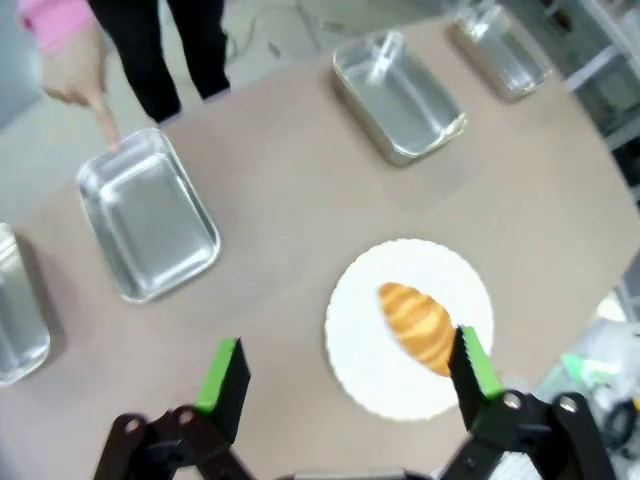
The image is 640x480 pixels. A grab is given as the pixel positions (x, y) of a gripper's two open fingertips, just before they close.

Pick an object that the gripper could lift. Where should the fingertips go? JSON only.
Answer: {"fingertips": [[344, 125], [373, 107]]}

